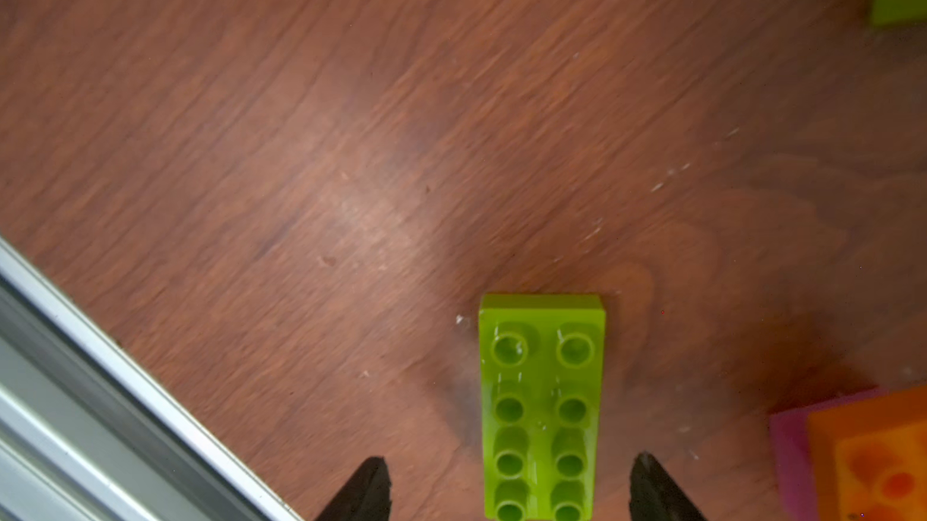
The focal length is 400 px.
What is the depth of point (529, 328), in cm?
10.1
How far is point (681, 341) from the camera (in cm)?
11.2
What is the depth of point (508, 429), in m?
0.110
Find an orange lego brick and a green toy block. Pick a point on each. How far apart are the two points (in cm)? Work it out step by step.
Orange lego brick: at (909, 457), depth ≈ 8.5 cm
Green toy block: at (541, 332), depth ≈ 10.2 cm
Difference in the image plane ≈ 8.0 cm
Depth difference = 10.2 - 8.5 = 1.7 cm
Total distance = √(difference in the image plane² + depth difference²) = √(8.0² + 1.7²) = 8.2 cm
